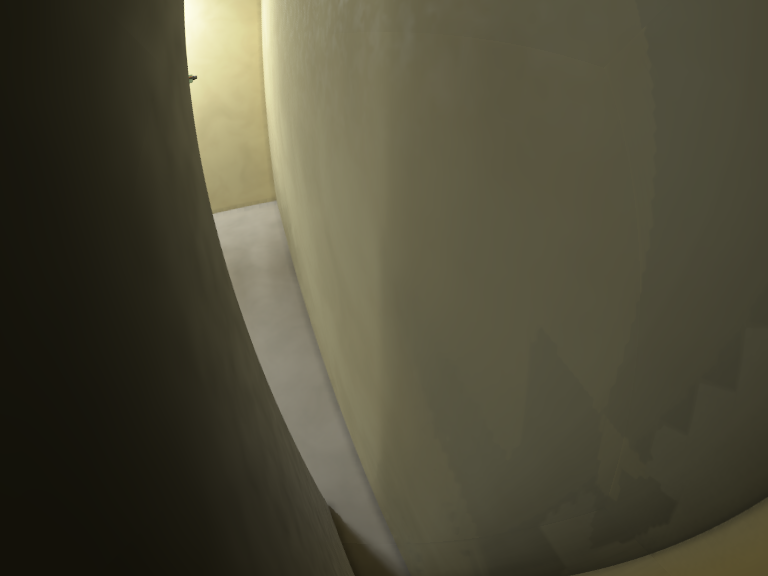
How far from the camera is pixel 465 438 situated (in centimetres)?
32.6

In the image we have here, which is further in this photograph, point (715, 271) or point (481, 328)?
point (481, 328)

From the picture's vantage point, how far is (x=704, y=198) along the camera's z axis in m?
0.079

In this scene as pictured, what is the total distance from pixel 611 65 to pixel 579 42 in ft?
0.074

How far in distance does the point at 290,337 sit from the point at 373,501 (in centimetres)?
117.6

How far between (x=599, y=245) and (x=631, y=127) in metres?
0.061

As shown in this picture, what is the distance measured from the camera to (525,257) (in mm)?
194

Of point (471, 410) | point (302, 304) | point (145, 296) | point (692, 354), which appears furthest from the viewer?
point (302, 304)

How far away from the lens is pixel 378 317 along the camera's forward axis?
21.59 inches

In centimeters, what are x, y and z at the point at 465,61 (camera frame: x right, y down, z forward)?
(5.9, -16.3, 19.0)

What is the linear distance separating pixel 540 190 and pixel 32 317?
0.746 ft

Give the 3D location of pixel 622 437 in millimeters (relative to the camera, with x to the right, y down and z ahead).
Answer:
(133, 84, 135)

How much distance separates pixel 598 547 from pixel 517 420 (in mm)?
128

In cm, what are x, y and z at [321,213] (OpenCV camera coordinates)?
(-17.1, -20.4, 86.5)

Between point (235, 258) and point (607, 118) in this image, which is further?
point (235, 258)

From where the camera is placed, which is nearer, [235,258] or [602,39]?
[602,39]

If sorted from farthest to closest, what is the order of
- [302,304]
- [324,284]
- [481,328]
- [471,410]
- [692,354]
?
[302,304]
[324,284]
[471,410]
[481,328]
[692,354]

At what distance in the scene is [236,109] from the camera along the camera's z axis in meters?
2.985

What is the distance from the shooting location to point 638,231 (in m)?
0.114

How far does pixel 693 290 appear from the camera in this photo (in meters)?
0.092

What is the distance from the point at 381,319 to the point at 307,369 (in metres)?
1.476

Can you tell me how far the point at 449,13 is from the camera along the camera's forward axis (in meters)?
0.183

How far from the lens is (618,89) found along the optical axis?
0.328 ft
